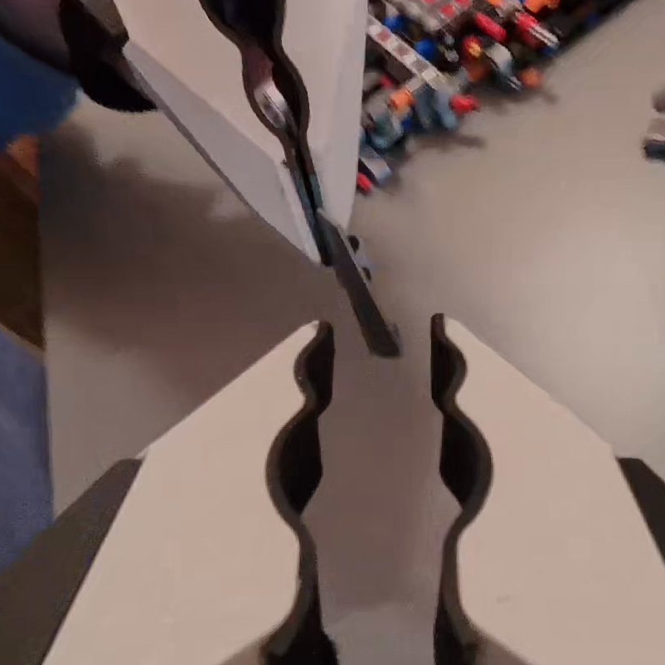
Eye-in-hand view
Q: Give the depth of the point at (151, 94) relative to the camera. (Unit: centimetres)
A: 17.2 centimetres
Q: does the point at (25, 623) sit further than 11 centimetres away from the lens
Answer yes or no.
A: No
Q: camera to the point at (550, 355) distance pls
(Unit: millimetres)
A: 249 millimetres
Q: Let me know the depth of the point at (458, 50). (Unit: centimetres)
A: 31.8 centimetres
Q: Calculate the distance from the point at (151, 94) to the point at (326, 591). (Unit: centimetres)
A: 16.9 centimetres
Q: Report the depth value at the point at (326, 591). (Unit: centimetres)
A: 23.5 centimetres
